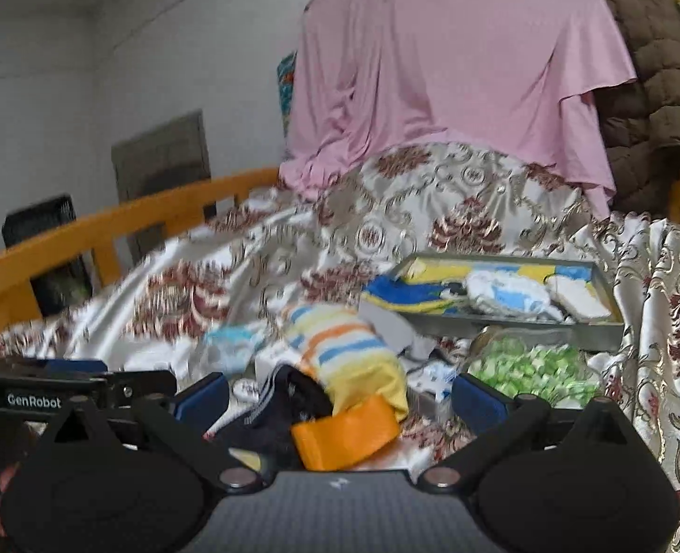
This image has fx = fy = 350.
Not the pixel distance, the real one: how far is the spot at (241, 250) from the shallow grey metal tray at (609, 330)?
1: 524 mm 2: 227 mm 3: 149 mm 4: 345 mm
1
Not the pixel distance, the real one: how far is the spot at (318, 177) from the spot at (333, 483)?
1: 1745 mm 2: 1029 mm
2
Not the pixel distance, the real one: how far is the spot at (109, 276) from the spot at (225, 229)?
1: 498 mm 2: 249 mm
2
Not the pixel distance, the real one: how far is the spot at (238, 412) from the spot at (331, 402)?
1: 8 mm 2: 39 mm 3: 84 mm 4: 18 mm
3
